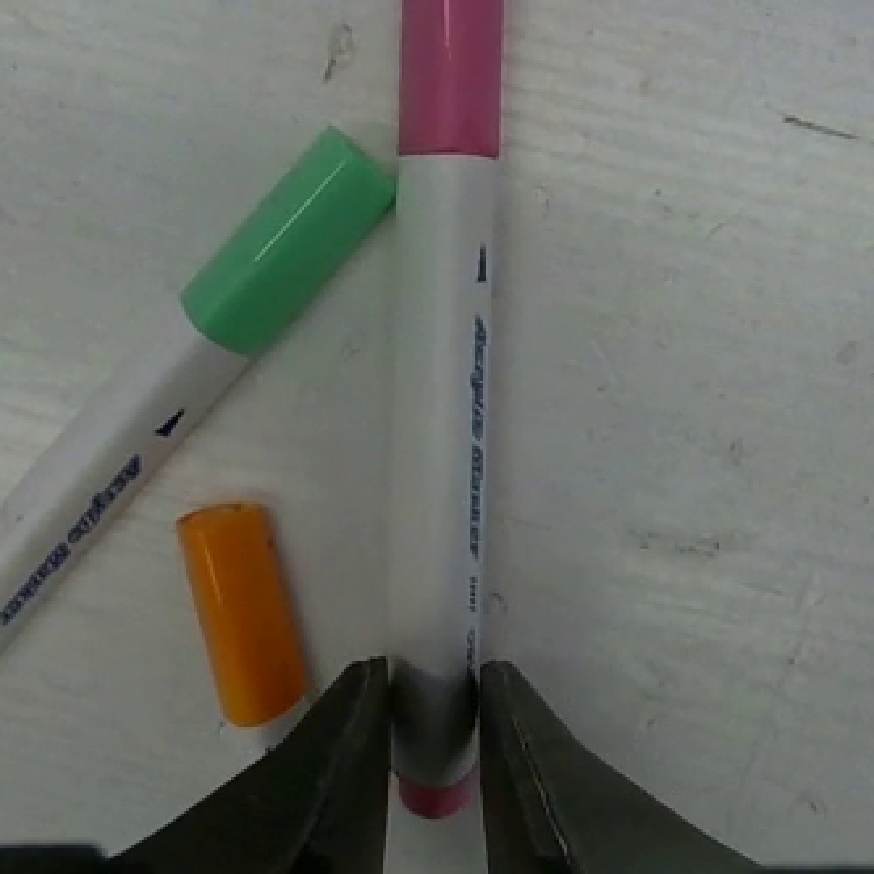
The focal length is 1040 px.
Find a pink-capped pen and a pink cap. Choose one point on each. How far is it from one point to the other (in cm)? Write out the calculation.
Pink-capped pen: at (442, 450), depth ~ 13.7 cm
Pink cap: at (455, 17), depth ~ 12.4 cm
Difference across the image ~ 5.2 cm
Depth difference = 13.7 - 12.4 = 1.3 cm
Distance = sqrt(difference across the image**2 + depth difference**2) = sqrt(5.2**2 + 1.3**2) = 5.4 cm
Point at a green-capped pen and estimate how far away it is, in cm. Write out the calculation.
Location: (48, 528)
Edge pixels: (59, 439), (130, 502)
Apparent span = sqrt((130 - 59)**2 + (502 - 439)**2) = 95 px
Actual span ~ 1.3 cm
Distance = focal length * actual span / apparent span = 1040 * 1.3 / 95 = 14.2 cm
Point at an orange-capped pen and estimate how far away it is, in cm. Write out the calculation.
Location: (237, 620)
Edge pixels: (203, 636), (297, 611)
Apparent span = sqrt((297 - 203)**2 + (636 - 611)**2) = 97 px
Actual span ~ 1.4 cm
Distance = focal length * actual span / apparent span = 1040 * 1.4 / 97 = 15.0 cm
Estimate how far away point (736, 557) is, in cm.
15.0
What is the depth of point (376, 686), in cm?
12.8
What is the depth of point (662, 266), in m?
0.140
